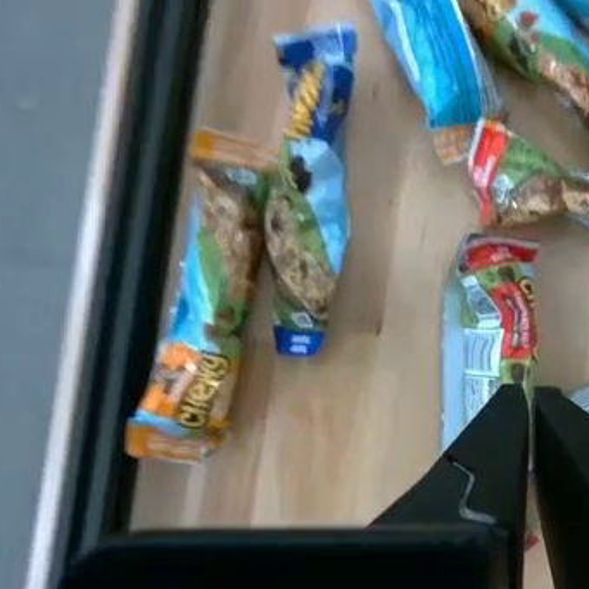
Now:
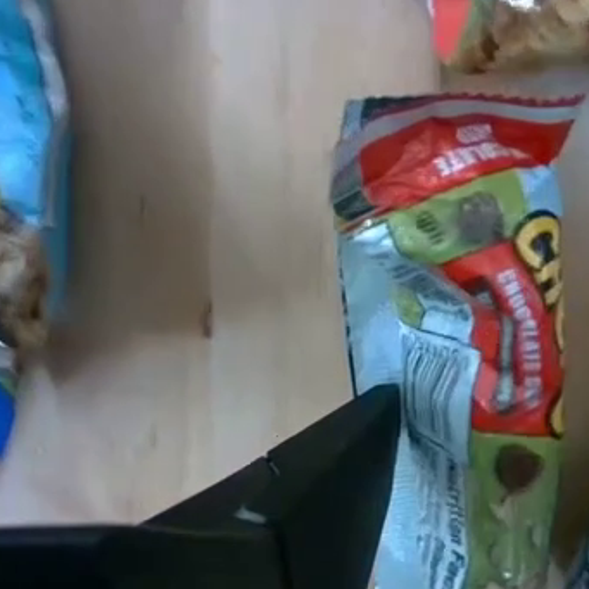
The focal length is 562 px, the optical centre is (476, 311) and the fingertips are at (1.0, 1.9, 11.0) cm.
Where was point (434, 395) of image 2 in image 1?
[483, 352]
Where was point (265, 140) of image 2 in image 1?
[413, 252]
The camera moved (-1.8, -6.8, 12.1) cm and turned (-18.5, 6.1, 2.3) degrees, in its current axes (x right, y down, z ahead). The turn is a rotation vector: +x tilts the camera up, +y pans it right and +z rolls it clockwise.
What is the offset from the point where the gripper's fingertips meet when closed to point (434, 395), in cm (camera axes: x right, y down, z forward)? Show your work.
In image 1: (483, 352)
Lens distortion: small
Without the rotation = (483, 352) rotated by (18.5, -6.1, -2.3) degrees = (420, 168)
Disparity in y = 168 − 395 = -227 px
Pixels from centre = 168 − 311 = -143 px
Depth = (focal length × move down − pixels from centre × move ahead) / disparity = (562 × (-6.8) − (-143) × 12.1) / (-227) = (-3821.6 − (-1730.3)) / (-227) = -2091.3 / (-227) = 9.2 cm
Right of the camera = (x − centre x) × depth / focal length = (434 − 476) × 9.2 / 562 = -0.7 cm
Down from the camera = (y − centre y) × depth / focal length = (395 − 311) × 9.2 / 562 = 1.4 cm
From the fingertips = (right, down, depth) − fingertips = (-0.7, 1.4, 9.2) − (1.0, 1.9, 11.0) = (-1.7, -0.5, -1.8) cm
Between the fingers? maybe
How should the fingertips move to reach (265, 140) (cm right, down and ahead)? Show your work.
In image 1: (413, 252)
Lens distortion: small
Without the rotation = (413, 252) rotated by (18.5, -6.1, -2.3) degrees = (336, 56)
Disparity in y = 56 − 140 = -84 px
Pixels from centre = 56 − 311 = -255 px
Depth = (focal length × move down − pixels from centre × move ahead) / disparity = (562 × (-6.8) − (-255) × 12.1) / (-84) = (-3821.6 − (-3085.5)) / (-84) = -736.1 / (-84) = 8.8 cm
Right of the camera = (x − centre x) × depth / focal length = (265 − 476) × 8.8 / 562 = -3.3 cm
Down from the camera = (y − centre y) × depth / focal length = (140 − 311) × 8.8 / 562 = -2.7 cm
From the fingertips = (right, down, depth) − fingertips = (-3.3, -2.7, 8.8) − (1.0, 1.9, 11.0) = (-4.3, -4.6, -2.2) cm
Between the fingers? no
